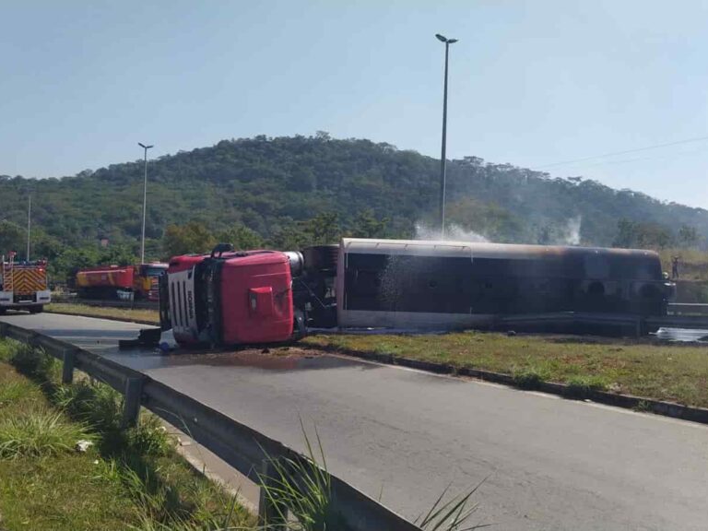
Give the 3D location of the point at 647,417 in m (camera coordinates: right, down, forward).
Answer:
(3.60, 1.86, 10.33)

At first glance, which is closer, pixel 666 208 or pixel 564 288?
pixel 564 288

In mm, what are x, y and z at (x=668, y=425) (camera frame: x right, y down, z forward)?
(3663, 1862, 9801)

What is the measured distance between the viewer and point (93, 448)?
7863mm

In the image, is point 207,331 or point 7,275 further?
point 7,275

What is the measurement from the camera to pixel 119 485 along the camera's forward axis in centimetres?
657

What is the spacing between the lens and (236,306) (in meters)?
18.3

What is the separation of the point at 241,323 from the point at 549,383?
315 inches

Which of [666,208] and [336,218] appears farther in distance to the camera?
[666,208]

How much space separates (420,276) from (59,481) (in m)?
16.5

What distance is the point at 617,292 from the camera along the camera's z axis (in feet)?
76.2

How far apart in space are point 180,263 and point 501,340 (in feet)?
26.1

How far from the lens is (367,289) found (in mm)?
22543

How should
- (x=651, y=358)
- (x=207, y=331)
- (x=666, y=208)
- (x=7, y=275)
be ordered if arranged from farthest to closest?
(x=666, y=208)
(x=7, y=275)
(x=207, y=331)
(x=651, y=358)

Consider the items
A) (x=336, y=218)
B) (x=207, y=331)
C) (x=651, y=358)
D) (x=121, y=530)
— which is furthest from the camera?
(x=336, y=218)

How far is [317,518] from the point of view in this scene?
3847mm

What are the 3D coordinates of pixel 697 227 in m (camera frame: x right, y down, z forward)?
(25.70, -2.86, 63.09)

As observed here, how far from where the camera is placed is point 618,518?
6.27 m

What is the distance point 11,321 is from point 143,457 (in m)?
29.4

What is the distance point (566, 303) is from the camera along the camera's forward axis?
23.2 metres

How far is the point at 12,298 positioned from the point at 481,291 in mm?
25852

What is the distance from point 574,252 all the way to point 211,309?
10.6 m

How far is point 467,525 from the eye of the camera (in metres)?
5.95
